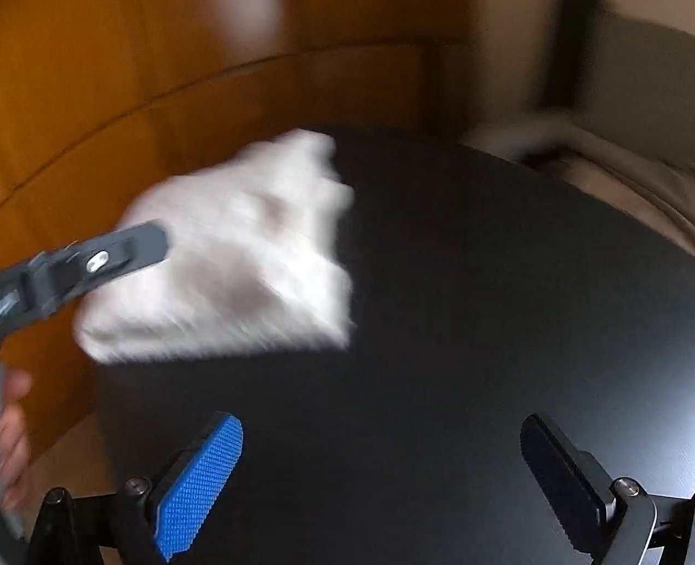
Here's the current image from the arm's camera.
farther from lens, the surface at (256, 35) or the surface at (393, 276): the surface at (256, 35)
the surface at (134, 133) depth estimate: 569 millimeters
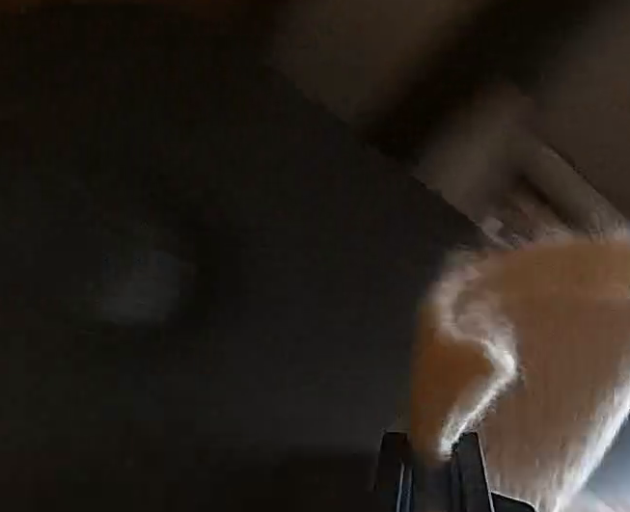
farther from lens, the surface at (240, 102) or the surface at (164, 431): the surface at (240, 102)
the surface at (549, 303) depth estimate: 129 millimeters
